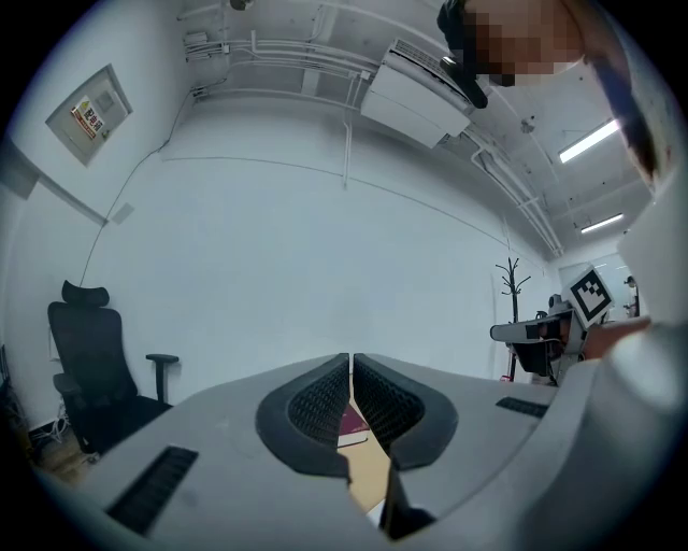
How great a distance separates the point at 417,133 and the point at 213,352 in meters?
2.363

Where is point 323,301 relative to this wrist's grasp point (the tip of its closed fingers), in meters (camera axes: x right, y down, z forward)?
(-0.144, 0.097, 0.798)

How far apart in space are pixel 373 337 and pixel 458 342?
834 millimetres

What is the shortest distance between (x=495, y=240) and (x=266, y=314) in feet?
8.739

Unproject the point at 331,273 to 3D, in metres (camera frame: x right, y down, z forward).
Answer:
(-0.090, -0.009, 0.955)

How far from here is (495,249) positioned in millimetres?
1661

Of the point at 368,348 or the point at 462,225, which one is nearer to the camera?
the point at 368,348

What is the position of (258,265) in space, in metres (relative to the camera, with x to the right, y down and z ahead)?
(-0.491, -0.056, 0.837)

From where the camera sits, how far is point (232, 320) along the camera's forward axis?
0.741m

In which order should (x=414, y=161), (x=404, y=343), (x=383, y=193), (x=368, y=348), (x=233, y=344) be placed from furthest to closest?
(x=414, y=161) > (x=383, y=193) > (x=404, y=343) > (x=368, y=348) > (x=233, y=344)

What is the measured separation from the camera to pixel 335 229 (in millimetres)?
1020

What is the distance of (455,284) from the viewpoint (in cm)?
126.6

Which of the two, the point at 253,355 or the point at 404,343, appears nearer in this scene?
the point at 253,355

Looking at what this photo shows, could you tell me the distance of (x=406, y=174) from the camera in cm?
136.4

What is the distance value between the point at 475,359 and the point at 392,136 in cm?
250.3

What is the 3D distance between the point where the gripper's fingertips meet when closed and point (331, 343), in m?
0.841

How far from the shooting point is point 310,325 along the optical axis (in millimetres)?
861

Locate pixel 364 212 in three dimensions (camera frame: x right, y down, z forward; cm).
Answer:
(12.9, -45.1, 111.7)

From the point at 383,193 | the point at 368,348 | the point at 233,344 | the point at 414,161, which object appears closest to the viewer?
the point at 233,344

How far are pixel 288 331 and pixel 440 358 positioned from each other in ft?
3.685

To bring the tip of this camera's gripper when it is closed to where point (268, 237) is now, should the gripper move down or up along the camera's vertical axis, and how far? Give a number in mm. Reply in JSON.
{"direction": "up", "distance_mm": 276}

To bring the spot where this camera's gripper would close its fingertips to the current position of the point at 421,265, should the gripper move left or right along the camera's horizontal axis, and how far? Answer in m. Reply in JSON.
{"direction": "right", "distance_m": 0.567}

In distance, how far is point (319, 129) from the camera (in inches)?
46.19

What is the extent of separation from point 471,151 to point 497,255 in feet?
4.776

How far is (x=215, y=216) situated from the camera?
80.1 cm

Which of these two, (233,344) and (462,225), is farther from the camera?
(462,225)

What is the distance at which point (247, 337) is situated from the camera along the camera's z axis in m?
0.749
